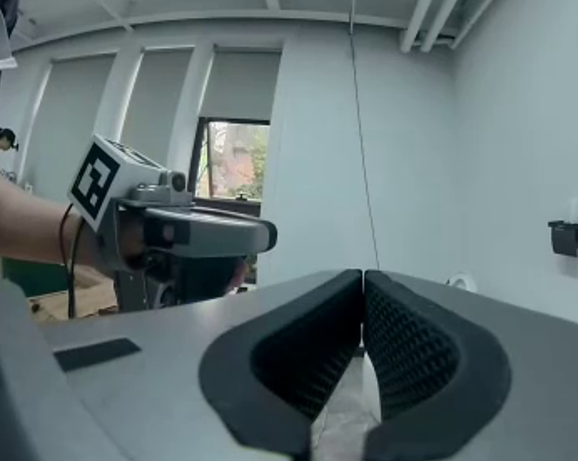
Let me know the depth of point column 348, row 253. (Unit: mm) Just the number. 1909
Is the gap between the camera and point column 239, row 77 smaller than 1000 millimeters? no
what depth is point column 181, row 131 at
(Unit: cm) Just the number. 211.6
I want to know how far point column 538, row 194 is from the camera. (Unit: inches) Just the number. 33.6
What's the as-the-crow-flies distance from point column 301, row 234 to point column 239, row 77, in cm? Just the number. 156.8
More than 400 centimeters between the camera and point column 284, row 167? no
